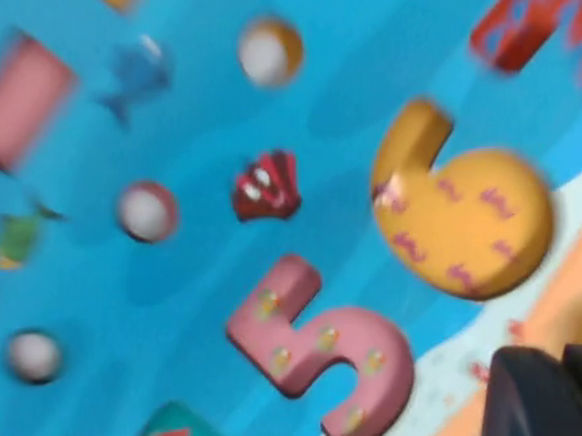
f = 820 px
board pixel ... (141, 313)
the surface at (362, 154) depth value ... 155 millimetres.
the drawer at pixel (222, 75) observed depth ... Not in frame.
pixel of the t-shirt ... Not visible.
